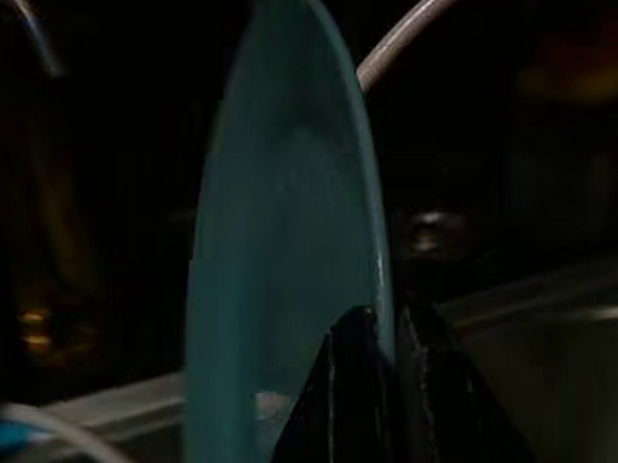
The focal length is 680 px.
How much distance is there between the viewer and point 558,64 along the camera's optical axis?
19.48 inches

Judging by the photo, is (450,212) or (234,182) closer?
(234,182)

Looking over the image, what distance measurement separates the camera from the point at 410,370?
0.282ft

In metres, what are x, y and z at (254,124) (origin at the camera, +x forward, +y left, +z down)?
(0.212, 0.017, -0.034)

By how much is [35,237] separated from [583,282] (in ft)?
1.178

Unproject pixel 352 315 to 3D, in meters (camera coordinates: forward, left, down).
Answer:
(0.101, -0.007, 0.013)

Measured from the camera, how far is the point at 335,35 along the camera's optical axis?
135 mm

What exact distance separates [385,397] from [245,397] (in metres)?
0.153

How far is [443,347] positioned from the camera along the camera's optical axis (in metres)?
0.087

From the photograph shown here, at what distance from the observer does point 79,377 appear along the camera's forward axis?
428 mm

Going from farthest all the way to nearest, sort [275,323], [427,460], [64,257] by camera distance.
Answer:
[64,257]
[275,323]
[427,460]

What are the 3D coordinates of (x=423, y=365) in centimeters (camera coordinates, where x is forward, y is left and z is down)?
(8.3, -1.4, 1.7)

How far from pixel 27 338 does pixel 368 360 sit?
0.354 meters

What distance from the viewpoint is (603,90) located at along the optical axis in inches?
19.57

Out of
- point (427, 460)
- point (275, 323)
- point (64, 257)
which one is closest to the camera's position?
point (427, 460)

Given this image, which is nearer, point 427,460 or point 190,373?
point 427,460

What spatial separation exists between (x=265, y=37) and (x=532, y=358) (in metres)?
0.344

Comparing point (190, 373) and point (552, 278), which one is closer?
point (190, 373)

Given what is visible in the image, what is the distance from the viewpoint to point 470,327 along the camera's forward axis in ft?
1.477

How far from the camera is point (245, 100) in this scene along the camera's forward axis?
214 mm

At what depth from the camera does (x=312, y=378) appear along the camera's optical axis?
88mm

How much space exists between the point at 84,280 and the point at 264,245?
0.261 meters
